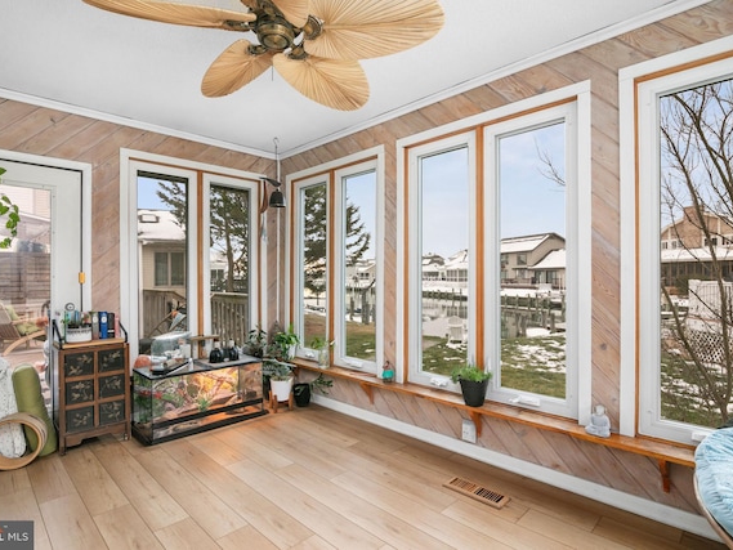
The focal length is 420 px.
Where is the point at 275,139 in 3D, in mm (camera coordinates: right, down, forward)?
(-912, -1346, 4147)

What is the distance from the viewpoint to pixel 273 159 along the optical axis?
182 inches

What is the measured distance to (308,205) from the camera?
14.5 feet

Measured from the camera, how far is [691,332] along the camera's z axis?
2242 mm

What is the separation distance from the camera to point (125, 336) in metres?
3.31

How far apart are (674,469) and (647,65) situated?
211 cm

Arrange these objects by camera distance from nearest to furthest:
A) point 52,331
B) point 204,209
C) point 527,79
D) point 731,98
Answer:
point 731,98 < point 527,79 < point 52,331 < point 204,209

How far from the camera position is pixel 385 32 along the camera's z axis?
63.6 inches

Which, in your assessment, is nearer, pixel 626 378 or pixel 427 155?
pixel 626 378

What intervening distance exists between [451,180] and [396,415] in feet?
6.37

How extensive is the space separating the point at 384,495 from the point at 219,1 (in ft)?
9.23

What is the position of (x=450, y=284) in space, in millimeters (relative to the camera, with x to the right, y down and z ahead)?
(636, 68, 3207)

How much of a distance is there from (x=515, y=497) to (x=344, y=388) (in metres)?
1.86

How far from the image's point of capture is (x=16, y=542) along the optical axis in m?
1.98

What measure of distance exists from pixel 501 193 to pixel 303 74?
1602 mm

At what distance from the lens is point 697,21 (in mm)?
2111

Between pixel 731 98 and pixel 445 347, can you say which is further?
pixel 445 347

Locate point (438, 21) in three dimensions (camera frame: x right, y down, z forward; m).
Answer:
(0.26, -0.91, 1.52)

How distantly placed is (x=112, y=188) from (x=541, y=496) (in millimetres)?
3908

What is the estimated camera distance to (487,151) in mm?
2944

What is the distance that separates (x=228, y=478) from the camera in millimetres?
2619

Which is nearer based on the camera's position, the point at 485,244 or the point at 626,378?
the point at 626,378

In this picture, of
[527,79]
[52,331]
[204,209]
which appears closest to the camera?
[527,79]
